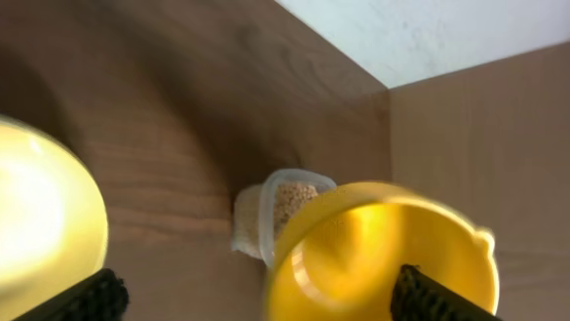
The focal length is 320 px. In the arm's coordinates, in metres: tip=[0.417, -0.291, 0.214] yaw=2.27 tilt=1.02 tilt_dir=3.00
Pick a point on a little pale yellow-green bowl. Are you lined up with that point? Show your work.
Little pale yellow-green bowl: at (27, 214)
Going straight down, the gripper lands at: (57, 251)
Gap right in the picture: about -0.018 m
Gap up in the picture: about 0.023 m
Picture right, in the arm's axes = (cos(yaw), sin(yaw)) = (cos(2.27), sin(2.27)) = (-0.644, 0.765)
Picture up, in the arm's axes = (-sin(yaw), cos(yaw)) = (-0.765, -0.644)
Move = gap right * picture right + gap up * picture up = -0.018 * (-0.644, 0.765) + 0.023 * (-0.765, -0.644) = (-0.006, -0.029) m
Target = tip + move = (0.417, -0.291) + (-0.006, -0.029) = (0.411, -0.320) m
Length of the move = sqrt((-0.006)^2 + (-0.029)^2) = 0.030 m
Lined up (within 0.02 m)? 0.030 >= 0.02, so no
